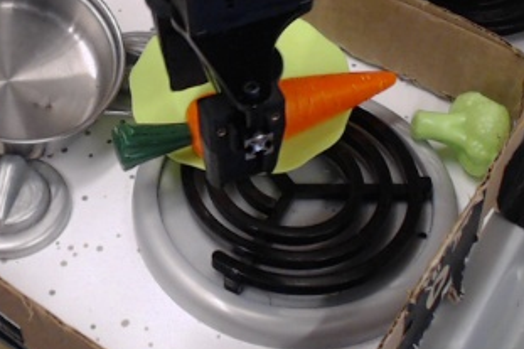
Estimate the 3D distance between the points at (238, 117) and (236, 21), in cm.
3.4
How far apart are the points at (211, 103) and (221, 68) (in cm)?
1.6
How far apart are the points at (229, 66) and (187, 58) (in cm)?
7.7
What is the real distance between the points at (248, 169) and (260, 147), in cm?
3.9
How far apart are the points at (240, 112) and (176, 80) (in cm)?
8.1
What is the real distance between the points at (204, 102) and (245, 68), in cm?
2.4
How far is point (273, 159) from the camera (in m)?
0.385
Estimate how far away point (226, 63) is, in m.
0.348
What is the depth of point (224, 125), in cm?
35.3
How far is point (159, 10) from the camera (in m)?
0.400
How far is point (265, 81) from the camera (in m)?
0.339
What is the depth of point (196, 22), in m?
0.353
